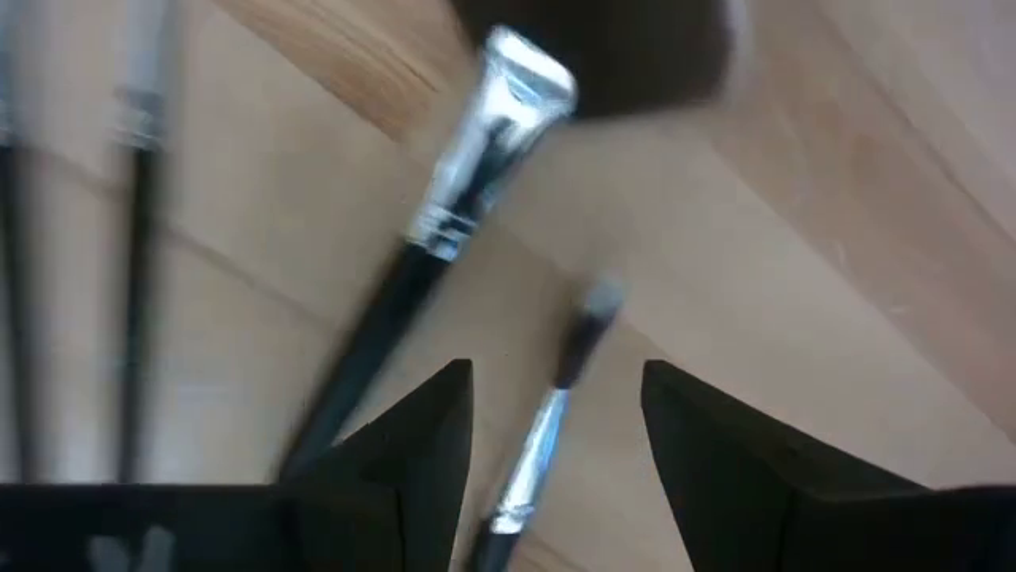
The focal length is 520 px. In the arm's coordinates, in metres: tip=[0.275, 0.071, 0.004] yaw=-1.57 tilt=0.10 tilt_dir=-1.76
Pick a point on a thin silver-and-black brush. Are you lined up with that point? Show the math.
Thin silver-and-black brush: pixel (546, 417)
Where the gripper would land: (542, 327)
Error right in the image ≈ 0.002 m
Error up in the image ≈ -0.027 m
Image right, in the arm's axes = (cos(yaw), sin(yaw)) = (cos(-1.57), sin(-1.57)) = (0.001, -1.000)
Image up, in the arm's axes = (-sin(yaw), cos(yaw)) = (1.000, 0.001)
Move = error right × image right + error up × image up = 0.002 × (0.001, -1.000) + (-0.027) × (1.000, 0.001) = (-0.027, -0.002) m
New position = tip + move = (0.275, 0.071) + (-0.027, -0.002) = (0.248, 0.069) m
Length of the move = √((-0.027)² + (-0.002)²) = 0.027 m
Lined up (within 0.02 m)? 0.027 ≥ 0.02, so no
